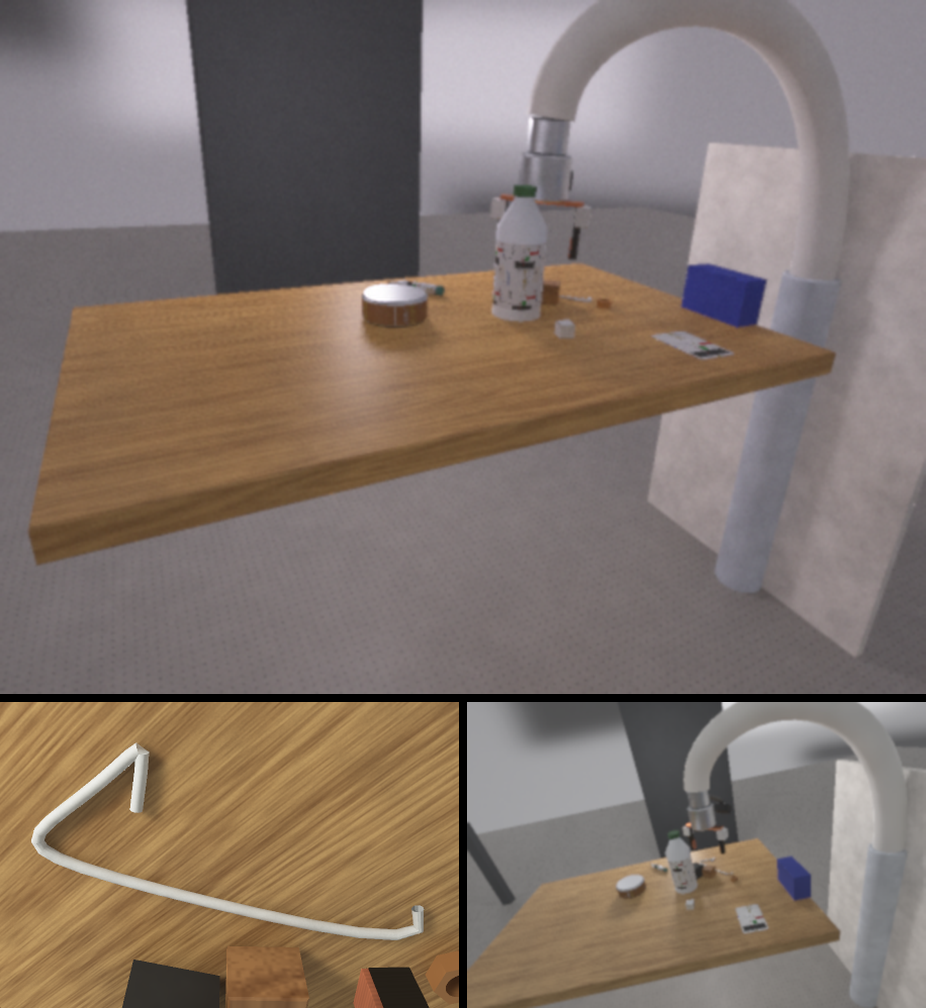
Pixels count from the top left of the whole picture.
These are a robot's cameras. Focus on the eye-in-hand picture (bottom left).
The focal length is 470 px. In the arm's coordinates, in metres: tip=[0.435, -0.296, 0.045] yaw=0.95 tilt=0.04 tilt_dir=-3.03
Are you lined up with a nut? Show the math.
Nut: pixel (458, 985)
Spot straight below the gripper: (189, 874)
Offset right in the picture ≈ 0.112 m
Offset up in the picture ≈ -0.053 m
Picture right, in the arm's axes = (cos(yaw), sin(yaw)) = (cos(0.95), sin(0.95)) = (0.582, 0.813)
Picture up, in the arm's axes = (-sin(yaw), cos(yaw)) = (-0.813, 0.582)
Move = offset right × picture right + offset up × picture up = 0.112 × (0.582, 0.813) + (-0.053) × (-0.813, 0.582) = (0.108, 0.060) m
New position = tip + move = (0.435, -0.296) + (0.108, 0.060) = (0.543, -0.236) m
Length of the move = √(0.108² + 0.060²) = 0.124 m
Lined up (within 0.02 m)? 0.124 ≥ 0.02, so no
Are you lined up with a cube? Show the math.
Cube: pixel (265, 999)
Spot straight below the gripper: (189, 874)
Offset right in the picture ≈ 0.027 m
Offset up in the picture ≈ -0.035 m
Picture right, in the arm's axes = (cos(yaw), sin(yaw)) = (cos(0.95), sin(0.95)) = (0.582, 0.813)
Picture up, in the arm's axes = (-sin(yaw), cos(yaw)) = (-0.813, 0.582)
Move = offset right × picture right + offset up × picture up = 0.027 × (0.582, 0.813) + (-0.035) × (-0.813, 0.582) = (0.044, 0.002) m
New position = tip + move = (0.435, -0.296) + (0.044, 0.002) = (0.479, -0.294) m
Length of the move = √(0.044² + 0.002²) = 0.044 m
Lined up (within 0.02 m)? 0.044 ≥ 0.02, so no
